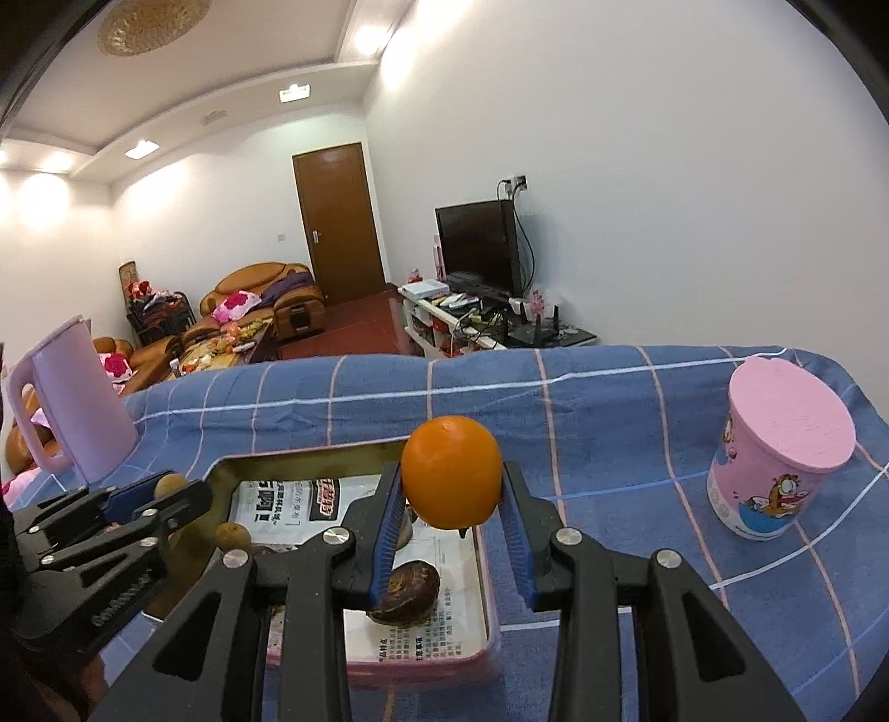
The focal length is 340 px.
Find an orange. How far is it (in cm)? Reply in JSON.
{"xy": [452, 465], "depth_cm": 10.2}
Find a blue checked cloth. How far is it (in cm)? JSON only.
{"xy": [612, 432], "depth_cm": 23.0}
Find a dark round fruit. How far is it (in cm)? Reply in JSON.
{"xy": [409, 602], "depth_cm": 13.5}
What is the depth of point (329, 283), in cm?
407.1
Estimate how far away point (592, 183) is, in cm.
100.7
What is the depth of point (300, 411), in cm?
28.9
